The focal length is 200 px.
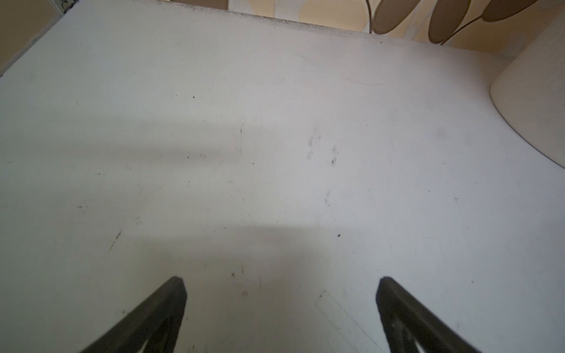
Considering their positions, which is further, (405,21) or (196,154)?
(405,21)

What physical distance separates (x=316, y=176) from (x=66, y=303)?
0.184 metres

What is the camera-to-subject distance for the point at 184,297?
0.313ft

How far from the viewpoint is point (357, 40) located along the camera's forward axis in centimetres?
33.7

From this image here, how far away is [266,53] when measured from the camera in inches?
10.80

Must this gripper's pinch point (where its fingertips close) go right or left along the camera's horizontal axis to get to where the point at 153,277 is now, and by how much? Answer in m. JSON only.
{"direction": "left", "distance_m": 0.081}

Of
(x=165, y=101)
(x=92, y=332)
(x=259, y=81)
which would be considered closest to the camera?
(x=92, y=332)

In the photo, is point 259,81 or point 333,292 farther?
point 259,81

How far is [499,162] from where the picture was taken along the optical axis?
9.16 inches

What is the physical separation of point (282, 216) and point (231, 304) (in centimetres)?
6.5

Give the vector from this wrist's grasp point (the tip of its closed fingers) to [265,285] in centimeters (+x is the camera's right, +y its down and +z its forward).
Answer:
(-1.0, 1.8, 3.9)

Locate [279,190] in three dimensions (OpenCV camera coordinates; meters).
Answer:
(-0.002, 0.011, 0.170)

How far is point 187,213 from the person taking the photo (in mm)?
149

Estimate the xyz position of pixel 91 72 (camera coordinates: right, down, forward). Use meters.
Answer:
(-0.200, -0.102, 0.206)

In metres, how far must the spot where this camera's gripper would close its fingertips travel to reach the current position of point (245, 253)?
0.053

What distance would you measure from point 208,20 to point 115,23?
0.119 metres

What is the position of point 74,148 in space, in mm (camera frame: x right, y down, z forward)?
(-170, -21, 161)

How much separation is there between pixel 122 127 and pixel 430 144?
32.2cm

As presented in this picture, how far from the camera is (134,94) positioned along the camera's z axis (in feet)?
0.655

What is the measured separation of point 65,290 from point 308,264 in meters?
0.150

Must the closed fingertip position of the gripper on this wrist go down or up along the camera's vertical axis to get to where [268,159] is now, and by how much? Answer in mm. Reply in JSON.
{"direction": "up", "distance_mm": 66}

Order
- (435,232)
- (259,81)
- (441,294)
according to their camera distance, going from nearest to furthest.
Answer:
(441,294) → (435,232) → (259,81)

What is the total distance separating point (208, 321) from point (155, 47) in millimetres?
287

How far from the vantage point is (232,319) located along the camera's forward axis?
4.76 inches

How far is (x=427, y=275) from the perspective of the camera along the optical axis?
6.01 inches

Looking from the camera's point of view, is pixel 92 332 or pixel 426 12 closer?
pixel 92 332

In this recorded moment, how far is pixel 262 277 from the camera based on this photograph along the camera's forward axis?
13.5cm
